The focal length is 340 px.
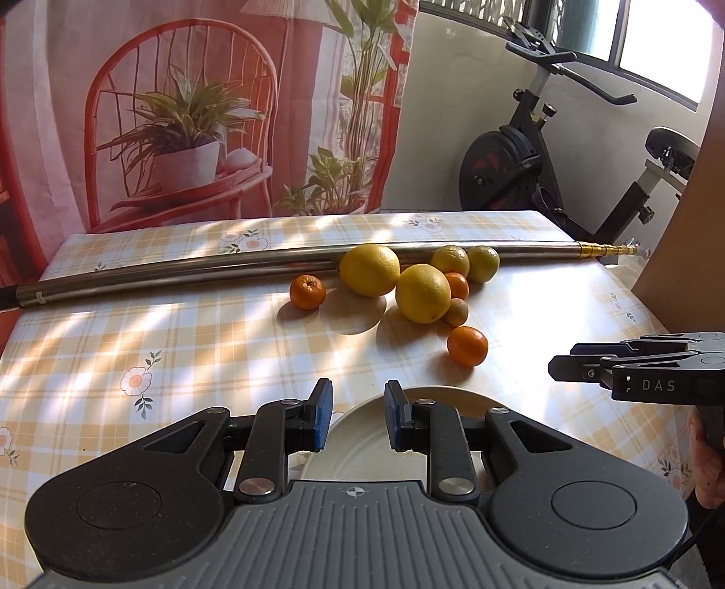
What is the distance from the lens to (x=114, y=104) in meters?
0.356

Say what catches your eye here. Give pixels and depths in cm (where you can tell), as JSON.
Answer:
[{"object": "exercise bike", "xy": [544, 163], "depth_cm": 99.0}, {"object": "cream plate", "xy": [435, 391]}]

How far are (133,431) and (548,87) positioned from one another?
5.536 ft

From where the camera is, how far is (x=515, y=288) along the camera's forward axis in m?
0.406

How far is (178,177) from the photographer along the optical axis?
0.533m

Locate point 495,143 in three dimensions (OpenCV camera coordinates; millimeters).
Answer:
(560, -654, 1172)

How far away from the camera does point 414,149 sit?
1.389m

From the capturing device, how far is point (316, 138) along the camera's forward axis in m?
0.766

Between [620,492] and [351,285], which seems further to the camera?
[351,285]

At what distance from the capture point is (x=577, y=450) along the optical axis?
0.065 m

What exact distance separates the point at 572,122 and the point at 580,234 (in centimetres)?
58.9

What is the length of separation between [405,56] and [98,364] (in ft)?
3.448

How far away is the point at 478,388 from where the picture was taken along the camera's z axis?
28.4cm

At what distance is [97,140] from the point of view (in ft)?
1.211

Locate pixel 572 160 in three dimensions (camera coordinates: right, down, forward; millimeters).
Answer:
(901, -609, 1105)

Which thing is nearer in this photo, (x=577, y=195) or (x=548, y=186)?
(x=548, y=186)

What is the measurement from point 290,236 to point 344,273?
135 mm

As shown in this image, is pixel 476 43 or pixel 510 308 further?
pixel 476 43
